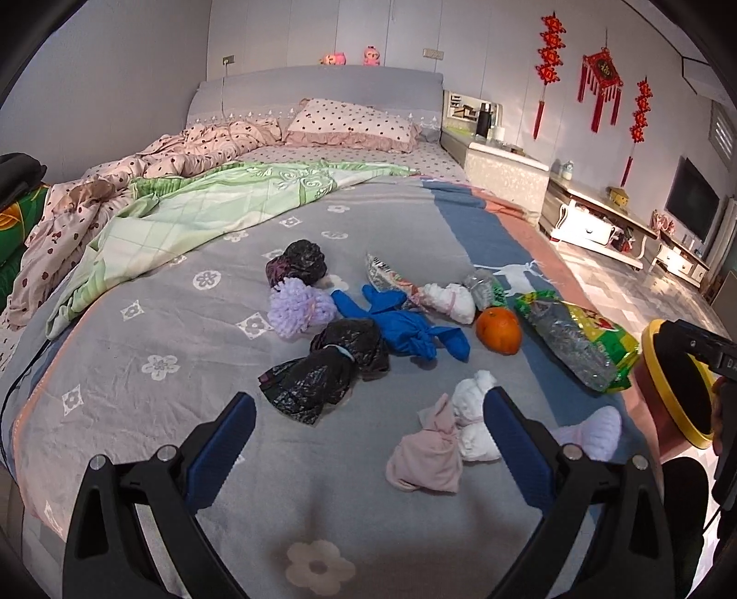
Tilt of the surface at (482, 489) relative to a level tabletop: 0 deg
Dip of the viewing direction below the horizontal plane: 39 deg
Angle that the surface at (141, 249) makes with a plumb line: 62 deg
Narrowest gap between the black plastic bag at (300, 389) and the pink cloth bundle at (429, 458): 5.0cm
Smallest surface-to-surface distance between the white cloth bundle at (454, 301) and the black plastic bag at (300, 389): 9.3cm
